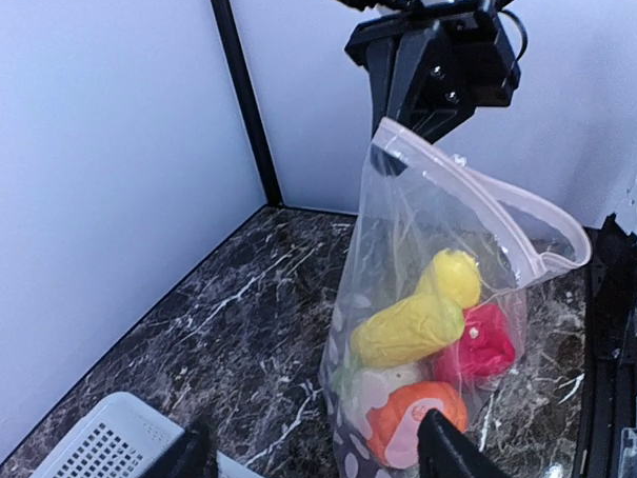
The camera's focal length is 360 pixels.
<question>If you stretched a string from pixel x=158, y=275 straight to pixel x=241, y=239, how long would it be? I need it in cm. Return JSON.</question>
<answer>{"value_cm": 19.6}</answer>
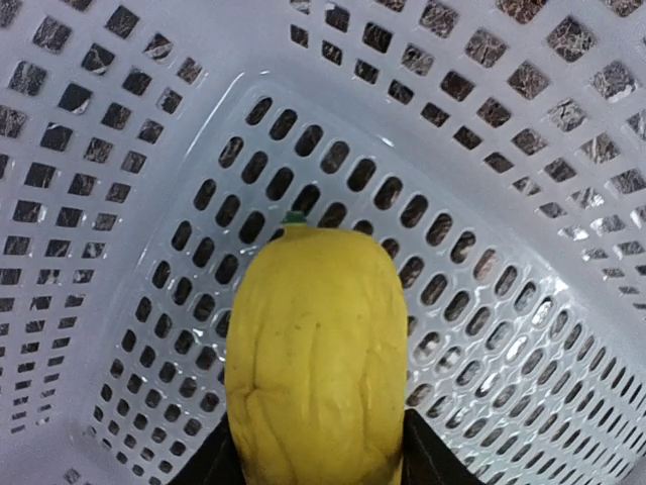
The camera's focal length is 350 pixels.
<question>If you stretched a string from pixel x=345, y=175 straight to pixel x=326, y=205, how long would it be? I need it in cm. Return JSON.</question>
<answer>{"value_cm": 1.1}</answer>
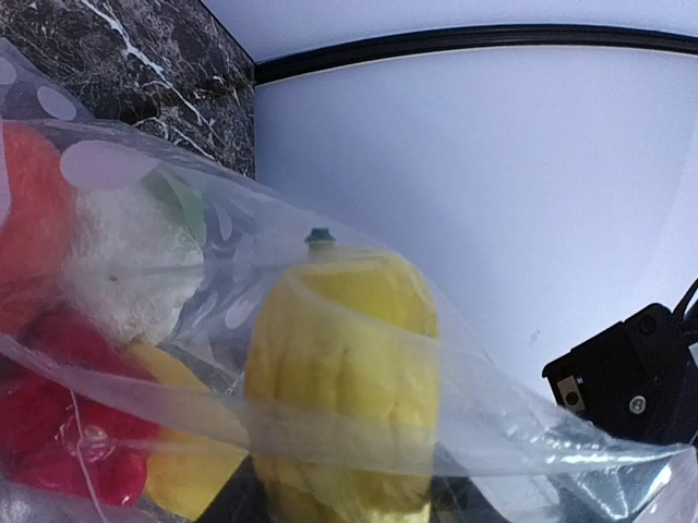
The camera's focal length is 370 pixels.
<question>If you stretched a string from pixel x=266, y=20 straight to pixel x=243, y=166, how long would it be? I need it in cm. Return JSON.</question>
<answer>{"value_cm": 23.8}</answer>
